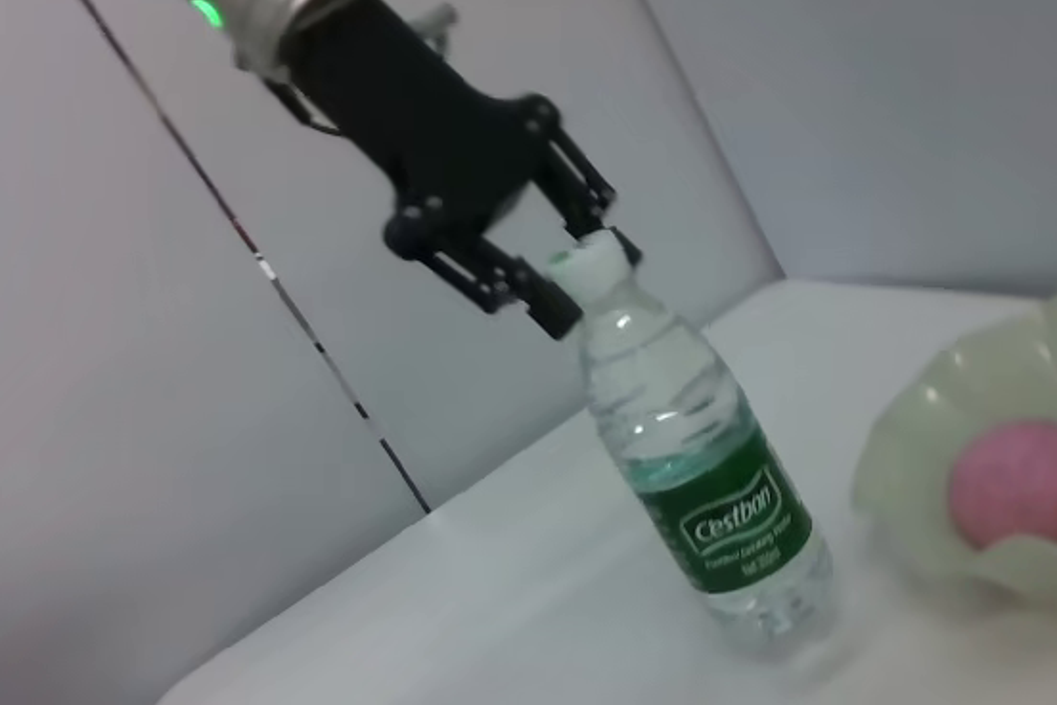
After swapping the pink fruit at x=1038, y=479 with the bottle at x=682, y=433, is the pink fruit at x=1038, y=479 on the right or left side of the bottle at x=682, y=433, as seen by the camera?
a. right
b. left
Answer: b
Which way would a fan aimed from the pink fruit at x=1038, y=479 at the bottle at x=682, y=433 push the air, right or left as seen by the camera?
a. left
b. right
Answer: a
